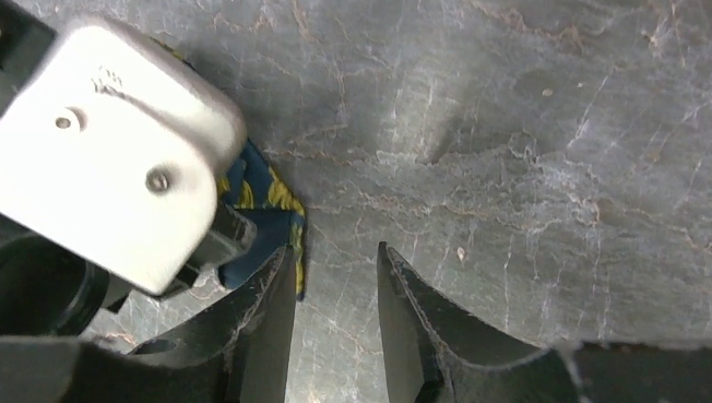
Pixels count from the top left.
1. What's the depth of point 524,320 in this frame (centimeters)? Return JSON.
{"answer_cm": 20}
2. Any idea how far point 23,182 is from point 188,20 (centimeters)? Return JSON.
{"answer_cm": 21}
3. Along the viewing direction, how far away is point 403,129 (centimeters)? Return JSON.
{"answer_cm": 22}
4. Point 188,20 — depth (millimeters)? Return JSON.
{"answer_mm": 278}
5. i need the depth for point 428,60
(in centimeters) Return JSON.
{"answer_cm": 21}
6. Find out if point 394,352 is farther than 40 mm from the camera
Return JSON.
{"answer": true}
